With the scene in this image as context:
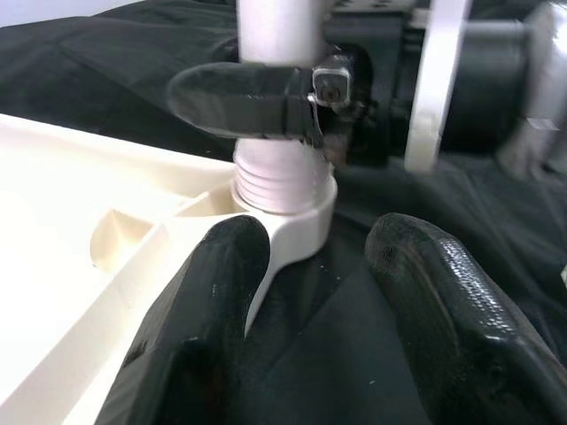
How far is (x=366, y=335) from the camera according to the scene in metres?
0.187

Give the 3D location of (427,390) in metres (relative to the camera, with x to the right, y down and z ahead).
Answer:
(0.026, 0.034, 0.068)

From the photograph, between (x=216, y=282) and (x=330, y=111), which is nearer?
(x=216, y=282)

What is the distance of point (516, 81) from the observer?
0.109 metres

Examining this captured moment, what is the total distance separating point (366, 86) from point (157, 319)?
95 millimetres

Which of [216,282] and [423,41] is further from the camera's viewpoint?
[423,41]

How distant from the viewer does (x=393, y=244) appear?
83 millimetres

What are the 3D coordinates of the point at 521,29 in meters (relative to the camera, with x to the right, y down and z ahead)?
(0.072, -0.056, 0.111)

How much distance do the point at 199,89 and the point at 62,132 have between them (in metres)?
0.130

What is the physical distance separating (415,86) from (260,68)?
0.173 ft

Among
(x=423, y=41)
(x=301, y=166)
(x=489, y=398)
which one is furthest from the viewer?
(x=301, y=166)

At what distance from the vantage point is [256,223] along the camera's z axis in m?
0.094

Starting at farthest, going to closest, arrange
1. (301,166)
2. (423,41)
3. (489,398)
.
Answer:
(301,166)
(423,41)
(489,398)

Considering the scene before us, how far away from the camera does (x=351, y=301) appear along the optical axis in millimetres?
202

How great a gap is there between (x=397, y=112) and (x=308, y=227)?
0.318ft

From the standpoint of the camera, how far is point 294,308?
0.646ft

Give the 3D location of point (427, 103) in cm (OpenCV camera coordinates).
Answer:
(4.3, -3.4, 11.2)

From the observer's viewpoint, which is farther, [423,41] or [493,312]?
[423,41]

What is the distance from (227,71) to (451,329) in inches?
4.33

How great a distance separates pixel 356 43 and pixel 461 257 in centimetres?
7.8

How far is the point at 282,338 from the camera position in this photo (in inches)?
7.23

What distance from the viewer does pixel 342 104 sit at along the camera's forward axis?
119 millimetres

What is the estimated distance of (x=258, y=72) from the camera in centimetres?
12.7
